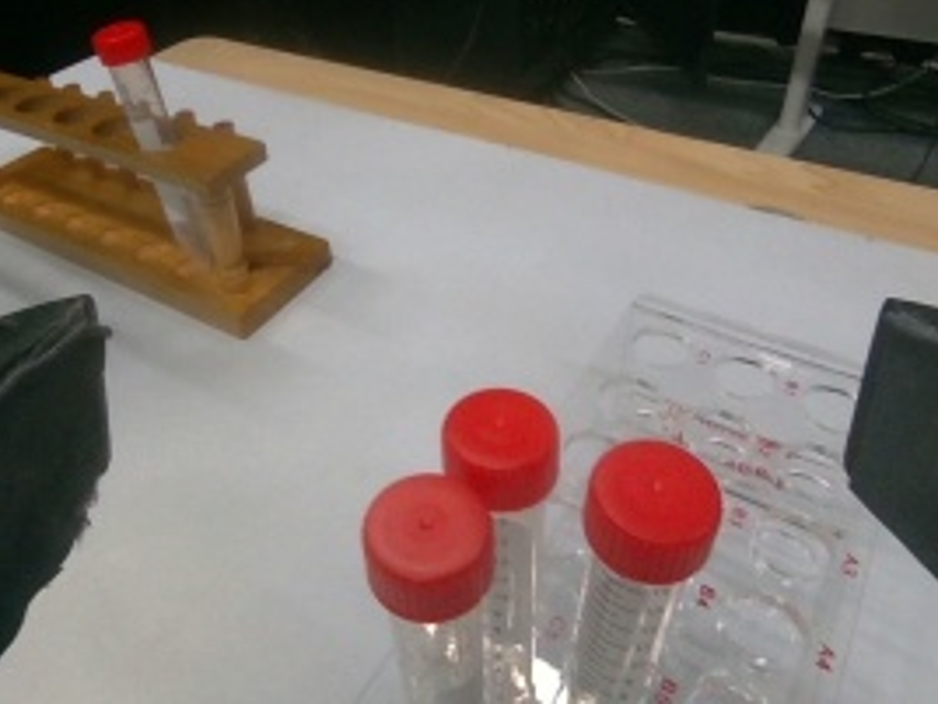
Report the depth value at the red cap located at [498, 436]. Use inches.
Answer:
I'd say 5.2 in.
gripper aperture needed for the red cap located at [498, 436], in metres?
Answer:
Roughly 0.020 m.
